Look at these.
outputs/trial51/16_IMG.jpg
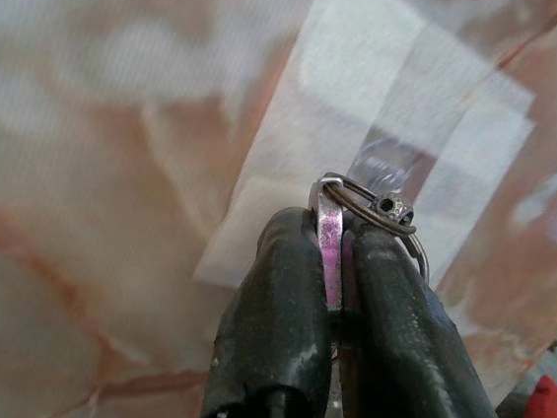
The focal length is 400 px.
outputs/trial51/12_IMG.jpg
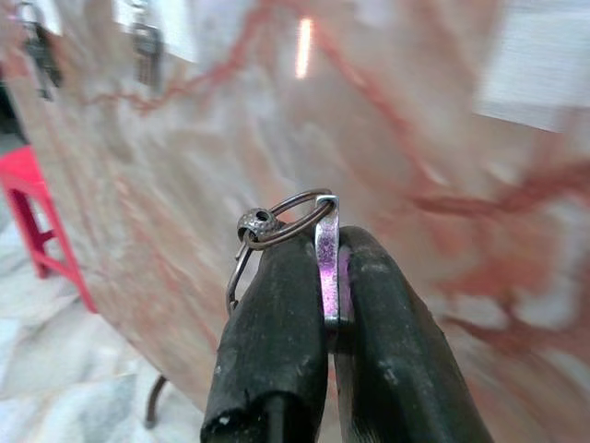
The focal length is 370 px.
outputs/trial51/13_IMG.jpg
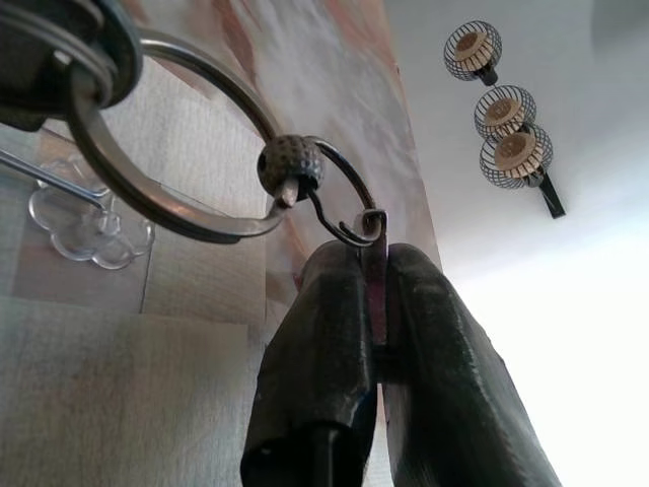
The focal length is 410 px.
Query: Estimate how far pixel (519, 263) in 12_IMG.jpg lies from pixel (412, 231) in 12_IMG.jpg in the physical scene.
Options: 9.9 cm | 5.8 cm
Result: 5.8 cm
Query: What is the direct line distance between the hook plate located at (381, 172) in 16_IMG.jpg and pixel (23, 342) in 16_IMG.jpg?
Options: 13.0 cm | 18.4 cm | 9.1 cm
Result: 13.0 cm
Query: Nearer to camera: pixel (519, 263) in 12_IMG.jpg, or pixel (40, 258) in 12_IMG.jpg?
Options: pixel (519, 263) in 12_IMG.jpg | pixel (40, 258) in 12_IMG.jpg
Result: pixel (519, 263) in 12_IMG.jpg
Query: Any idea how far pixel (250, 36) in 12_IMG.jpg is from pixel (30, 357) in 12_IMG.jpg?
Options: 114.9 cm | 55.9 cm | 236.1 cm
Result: 114.9 cm
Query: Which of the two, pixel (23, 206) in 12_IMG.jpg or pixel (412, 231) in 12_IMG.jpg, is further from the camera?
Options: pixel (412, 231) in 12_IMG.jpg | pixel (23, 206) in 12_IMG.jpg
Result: pixel (23, 206) in 12_IMG.jpg
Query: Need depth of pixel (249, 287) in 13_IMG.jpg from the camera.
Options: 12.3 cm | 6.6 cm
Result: 12.3 cm
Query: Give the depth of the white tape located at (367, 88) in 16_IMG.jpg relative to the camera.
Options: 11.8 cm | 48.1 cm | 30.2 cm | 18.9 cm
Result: 11.8 cm
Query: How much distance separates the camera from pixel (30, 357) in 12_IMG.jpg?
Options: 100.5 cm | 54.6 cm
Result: 100.5 cm
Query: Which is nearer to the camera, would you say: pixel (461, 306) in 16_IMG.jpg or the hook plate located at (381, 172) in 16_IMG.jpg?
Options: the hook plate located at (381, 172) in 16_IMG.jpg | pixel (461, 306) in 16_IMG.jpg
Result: the hook plate located at (381, 172) in 16_IMG.jpg
